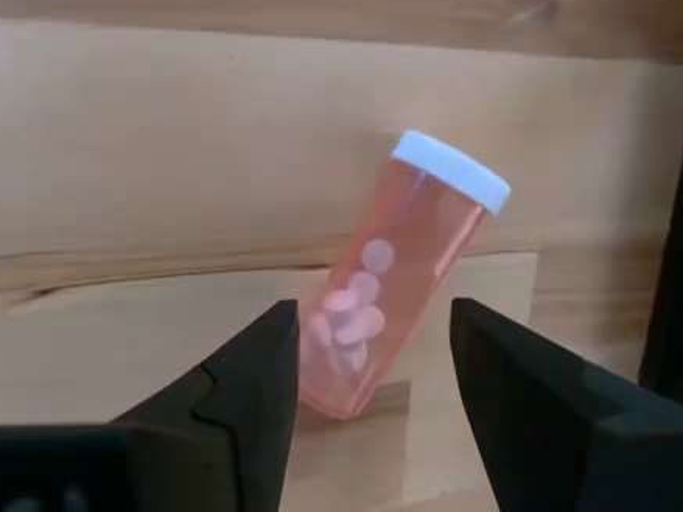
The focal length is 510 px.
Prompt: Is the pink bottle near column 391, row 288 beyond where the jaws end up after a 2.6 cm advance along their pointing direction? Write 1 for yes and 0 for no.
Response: 0

